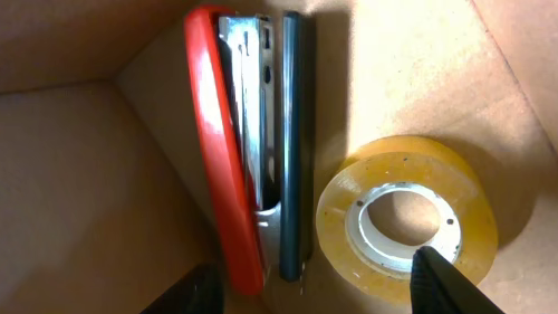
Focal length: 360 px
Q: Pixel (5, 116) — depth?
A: It's about 11.7 cm away.
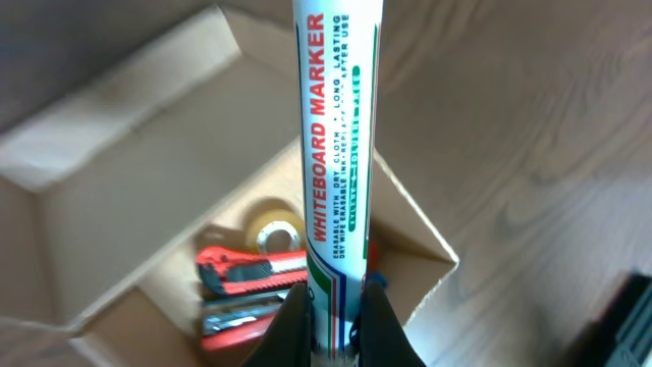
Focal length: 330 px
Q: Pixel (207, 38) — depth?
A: It's about 26.6 cm away.
